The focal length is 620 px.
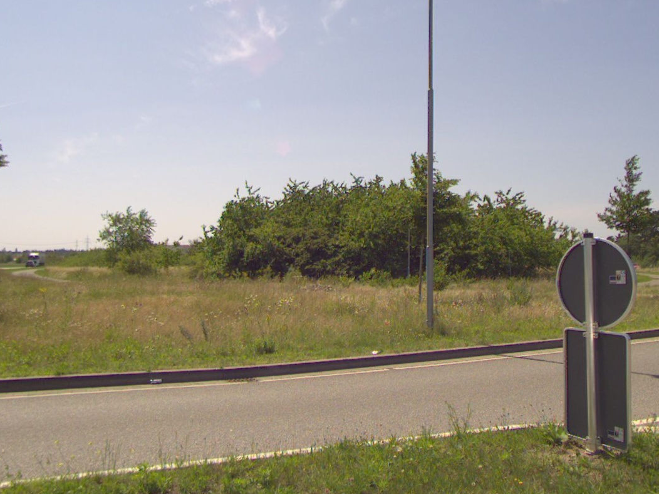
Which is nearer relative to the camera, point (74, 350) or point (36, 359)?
point (36, 359)

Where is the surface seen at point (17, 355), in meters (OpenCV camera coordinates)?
(-4.33, 1.45, 8.43)

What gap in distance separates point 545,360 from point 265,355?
13.5 ft

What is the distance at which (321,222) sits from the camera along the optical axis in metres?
47.7

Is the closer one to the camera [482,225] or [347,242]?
[347,242]

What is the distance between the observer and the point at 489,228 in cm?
4345

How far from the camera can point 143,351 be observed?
9175 millimetres

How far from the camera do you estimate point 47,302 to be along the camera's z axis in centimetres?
1320

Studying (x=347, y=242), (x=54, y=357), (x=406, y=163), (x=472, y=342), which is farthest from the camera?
(x=347, y=242)

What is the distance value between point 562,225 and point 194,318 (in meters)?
45.2

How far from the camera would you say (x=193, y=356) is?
28.9ft

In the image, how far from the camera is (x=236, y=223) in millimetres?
47546

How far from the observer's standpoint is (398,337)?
10807 millimetres

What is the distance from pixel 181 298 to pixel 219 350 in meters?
5.71

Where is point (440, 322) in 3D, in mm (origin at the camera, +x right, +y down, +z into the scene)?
(2131, 1415, 11984)

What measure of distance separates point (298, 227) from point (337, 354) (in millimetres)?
37261

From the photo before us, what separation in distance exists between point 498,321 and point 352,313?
302 cm

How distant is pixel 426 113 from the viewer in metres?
12.2

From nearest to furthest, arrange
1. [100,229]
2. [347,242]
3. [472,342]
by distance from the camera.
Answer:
[472,342] → [347,242] → [100,229]

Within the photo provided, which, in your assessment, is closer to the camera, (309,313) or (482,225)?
(309,313)

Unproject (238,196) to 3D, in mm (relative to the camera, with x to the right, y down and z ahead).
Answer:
(-7609, -4064, 51033)

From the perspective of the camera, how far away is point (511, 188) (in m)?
52.1

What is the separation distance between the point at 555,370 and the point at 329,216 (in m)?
43.3
